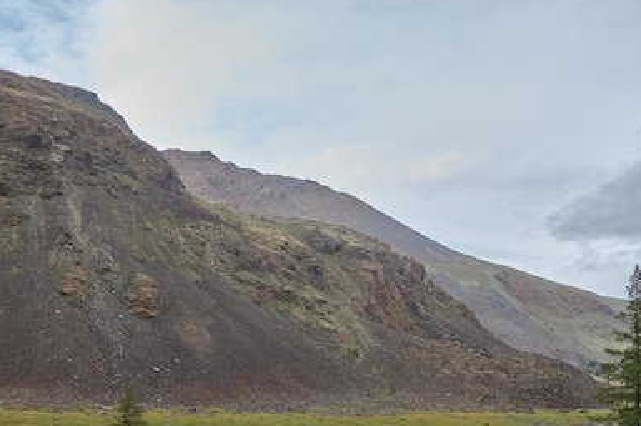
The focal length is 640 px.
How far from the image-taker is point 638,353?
4880 cm

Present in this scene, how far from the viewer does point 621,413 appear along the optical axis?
47.8 metres

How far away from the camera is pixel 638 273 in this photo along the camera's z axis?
196 ft

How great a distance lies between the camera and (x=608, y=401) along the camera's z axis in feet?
169

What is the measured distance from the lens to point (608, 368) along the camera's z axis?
50700 millimetres
